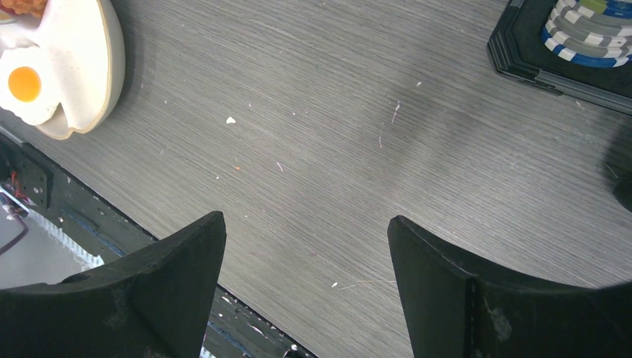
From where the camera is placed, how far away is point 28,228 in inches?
21.00

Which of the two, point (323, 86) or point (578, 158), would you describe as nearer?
point (578, 158)

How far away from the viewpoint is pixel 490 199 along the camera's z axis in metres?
0.232

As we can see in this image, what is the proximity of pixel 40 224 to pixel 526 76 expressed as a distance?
659 millimetres

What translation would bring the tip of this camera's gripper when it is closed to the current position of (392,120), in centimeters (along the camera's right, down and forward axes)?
(6.4, -6.5, 9.5)

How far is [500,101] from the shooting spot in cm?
21.2

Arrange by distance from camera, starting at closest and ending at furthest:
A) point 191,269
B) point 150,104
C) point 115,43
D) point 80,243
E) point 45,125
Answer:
point 191,269 → point 115,43 → point 150,104 → point 45,125 → point 80,243

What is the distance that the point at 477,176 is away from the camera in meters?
0.231

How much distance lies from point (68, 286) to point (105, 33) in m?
0.308

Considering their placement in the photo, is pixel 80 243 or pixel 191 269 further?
pixel 80 243

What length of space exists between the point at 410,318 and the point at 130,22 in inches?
14.42

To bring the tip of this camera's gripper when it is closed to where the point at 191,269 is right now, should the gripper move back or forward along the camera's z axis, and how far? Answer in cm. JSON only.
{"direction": "back", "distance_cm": 4.1}

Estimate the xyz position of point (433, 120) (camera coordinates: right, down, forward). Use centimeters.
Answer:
(8.7, -4.5, 23.2)

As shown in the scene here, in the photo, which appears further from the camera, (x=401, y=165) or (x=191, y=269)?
(x=401, y=165)

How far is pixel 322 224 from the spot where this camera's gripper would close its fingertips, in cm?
15.0

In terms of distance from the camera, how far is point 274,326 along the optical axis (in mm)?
363

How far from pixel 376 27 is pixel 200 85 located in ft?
0.566

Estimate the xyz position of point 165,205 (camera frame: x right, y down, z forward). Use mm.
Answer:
(-172, 27, 379)

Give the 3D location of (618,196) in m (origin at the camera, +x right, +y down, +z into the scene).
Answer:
(0.180, 0.008, 0.188)

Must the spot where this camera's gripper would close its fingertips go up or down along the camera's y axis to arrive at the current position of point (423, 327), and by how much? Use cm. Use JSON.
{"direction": "down", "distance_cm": 2.9}

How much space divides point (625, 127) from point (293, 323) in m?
0.320

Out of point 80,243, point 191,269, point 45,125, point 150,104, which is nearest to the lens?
point 191,269

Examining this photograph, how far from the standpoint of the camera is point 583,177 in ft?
0.671

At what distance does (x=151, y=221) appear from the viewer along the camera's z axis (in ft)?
1.305

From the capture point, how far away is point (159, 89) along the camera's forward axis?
1.084 feet

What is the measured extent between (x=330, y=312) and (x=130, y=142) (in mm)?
294

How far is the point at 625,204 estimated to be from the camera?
0.617 ft
